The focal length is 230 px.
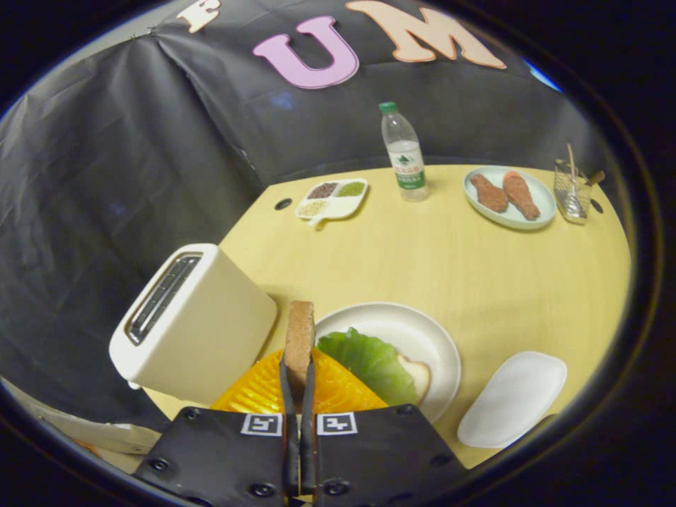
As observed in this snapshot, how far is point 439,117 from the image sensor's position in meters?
0.468

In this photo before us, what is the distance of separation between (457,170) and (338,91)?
39.5 centimetres

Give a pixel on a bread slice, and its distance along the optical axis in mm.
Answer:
[417, 373], 196 mm

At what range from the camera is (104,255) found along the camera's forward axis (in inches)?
16.14

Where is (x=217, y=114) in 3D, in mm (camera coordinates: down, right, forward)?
(-582, -395, 594)

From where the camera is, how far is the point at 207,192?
0.693 m

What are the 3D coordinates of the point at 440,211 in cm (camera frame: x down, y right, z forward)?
(-9.1, 19.6, 40.1)

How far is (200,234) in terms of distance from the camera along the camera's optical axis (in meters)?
0.699

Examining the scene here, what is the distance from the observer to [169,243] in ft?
1.994

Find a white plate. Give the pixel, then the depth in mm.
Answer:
(414, 331), 249 mm

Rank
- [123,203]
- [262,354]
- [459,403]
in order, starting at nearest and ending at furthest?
1. [459,403]
2. [262,354]
3. [123,203]

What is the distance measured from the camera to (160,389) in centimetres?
14.4

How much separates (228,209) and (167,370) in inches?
28.73

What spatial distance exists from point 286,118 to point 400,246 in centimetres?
58.5

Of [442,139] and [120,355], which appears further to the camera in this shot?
[442,139]

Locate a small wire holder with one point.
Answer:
[572,190]

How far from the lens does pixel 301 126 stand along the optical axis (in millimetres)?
617

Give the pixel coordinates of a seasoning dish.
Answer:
[333, 198]

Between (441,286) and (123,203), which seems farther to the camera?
(123,203)

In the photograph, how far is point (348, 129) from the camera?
59.6 cm

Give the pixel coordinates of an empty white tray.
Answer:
[512,398]

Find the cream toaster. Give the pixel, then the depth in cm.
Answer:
(192, 324), 19.4 cm

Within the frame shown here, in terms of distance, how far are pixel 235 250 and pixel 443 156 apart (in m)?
0.640
